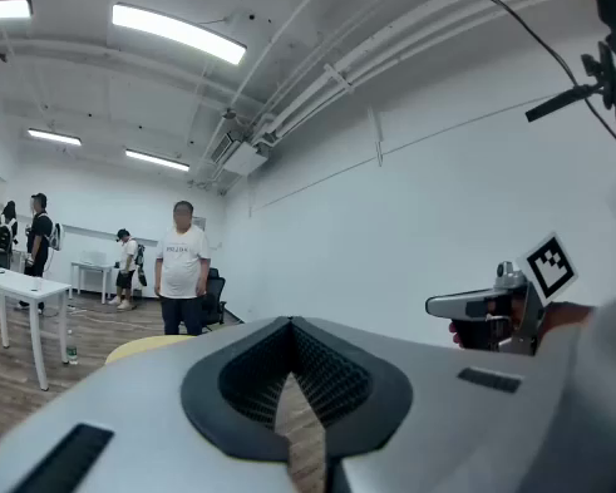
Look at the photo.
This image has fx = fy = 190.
The point at <371, 294> or the point at <139, 285>, which one's closer? The point at <371, 294>
Let me know the depth of the point at <266, 92>. Answer in m. 2.14 m
Depth estimate for the point at <294, 264>, please. Answer in m. 2.36 m
